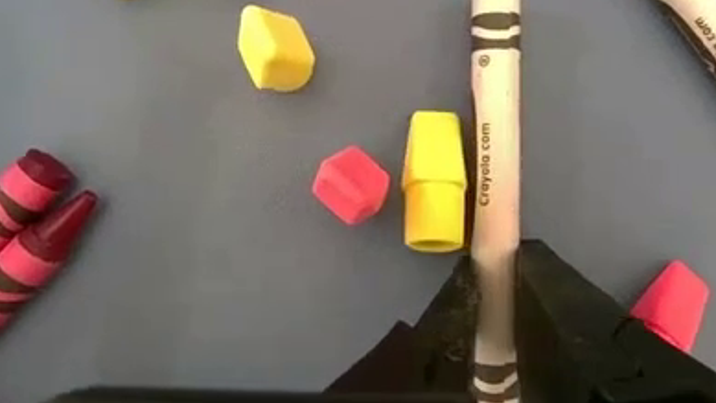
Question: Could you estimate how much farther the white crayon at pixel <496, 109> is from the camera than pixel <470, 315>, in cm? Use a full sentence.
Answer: Relative to the camera, the white crayon at pixel <496, 109> is deeper than pixel <470, 315> by 2.3 centimeters.

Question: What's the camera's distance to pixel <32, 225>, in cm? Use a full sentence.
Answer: Pixel <32, 225> has a depth from the camera of 10.6 centimeters.

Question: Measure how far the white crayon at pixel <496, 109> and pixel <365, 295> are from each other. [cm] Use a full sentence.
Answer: In the real scene, the white crayon at pixel <496, 109> and pixel <365, 295> are separated by 4.0 centimeters, point to point.

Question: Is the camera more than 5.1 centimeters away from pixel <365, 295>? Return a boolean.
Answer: true

